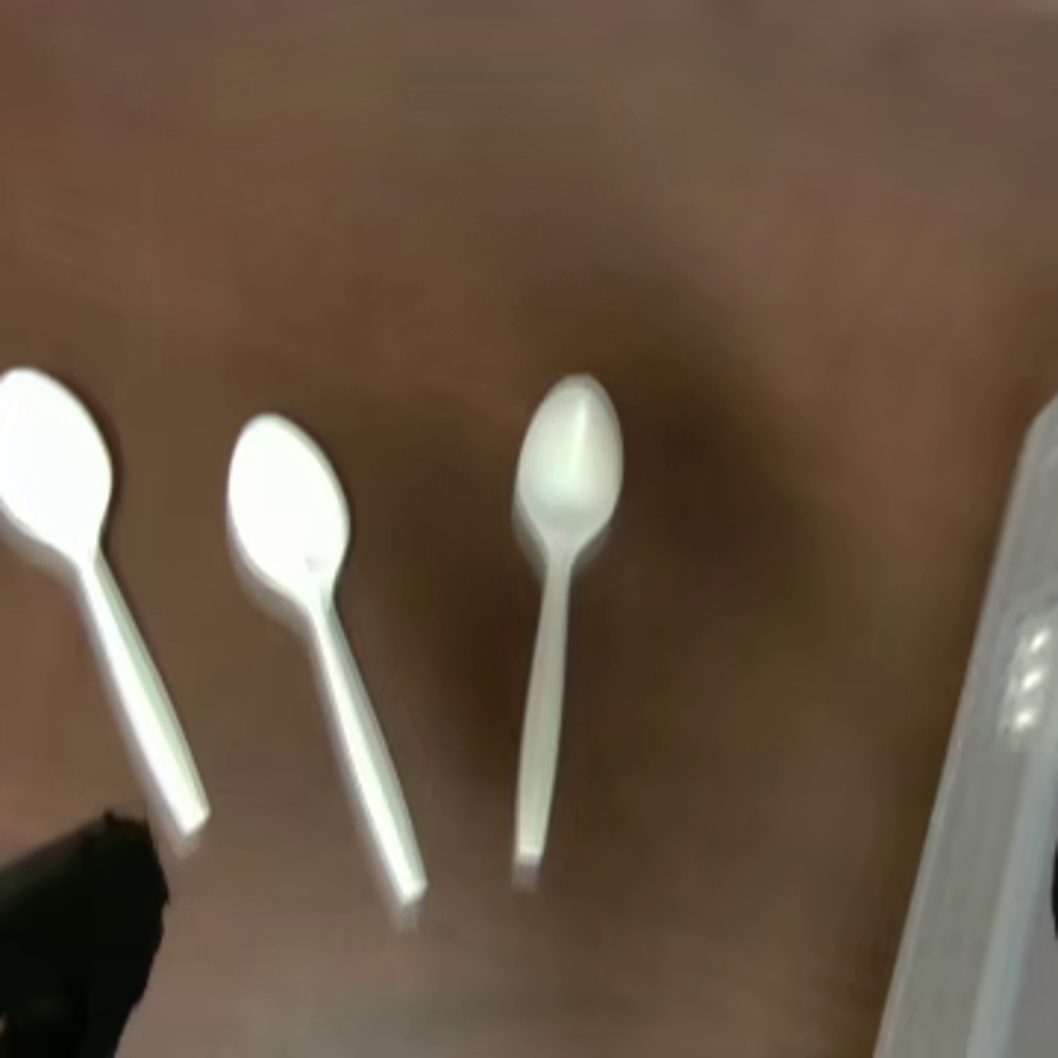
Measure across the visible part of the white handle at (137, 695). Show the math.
True size ≈ 10.1 cm
Edge pixels: (86, 561), (193, 838)
Size in the image = √((193 - 86)² + (838 - 561)²) = 297 px
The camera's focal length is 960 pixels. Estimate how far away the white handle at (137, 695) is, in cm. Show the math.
Depth = focal length × true size / size in the image = 960 × 10.1 / 297 = 32.6 cm
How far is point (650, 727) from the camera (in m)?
0.33
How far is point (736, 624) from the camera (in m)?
0.35
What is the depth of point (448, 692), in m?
0.33
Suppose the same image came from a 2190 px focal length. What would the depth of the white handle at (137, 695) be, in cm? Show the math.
Depth = focal length × true size / size in the image = 2190 × 10.1 / 297 = 74.5 cm
